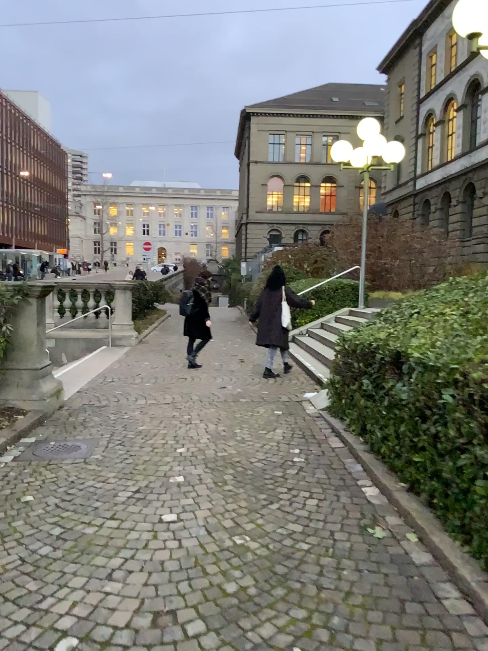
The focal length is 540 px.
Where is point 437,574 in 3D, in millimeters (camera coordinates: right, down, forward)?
(946, 1249, 2621)

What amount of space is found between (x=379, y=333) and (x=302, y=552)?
2353mm

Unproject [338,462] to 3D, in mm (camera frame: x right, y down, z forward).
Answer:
(746, 1134, 4223)

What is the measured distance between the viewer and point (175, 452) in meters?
4.43

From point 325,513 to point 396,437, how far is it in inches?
32.5

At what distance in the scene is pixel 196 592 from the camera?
2.51 m

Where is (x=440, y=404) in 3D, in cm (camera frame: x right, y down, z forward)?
(117, 51, 319)

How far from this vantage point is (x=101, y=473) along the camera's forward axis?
13.1ft

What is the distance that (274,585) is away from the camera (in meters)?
2.57

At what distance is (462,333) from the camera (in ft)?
11.7

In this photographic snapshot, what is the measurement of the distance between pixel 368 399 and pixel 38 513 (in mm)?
2682

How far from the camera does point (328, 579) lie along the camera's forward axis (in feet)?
8.55

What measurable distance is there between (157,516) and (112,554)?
1.54 feet

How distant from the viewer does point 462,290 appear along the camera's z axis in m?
4.83

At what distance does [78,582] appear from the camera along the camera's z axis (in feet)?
8.48

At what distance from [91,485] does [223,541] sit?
1.24m

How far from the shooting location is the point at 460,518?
2.85m
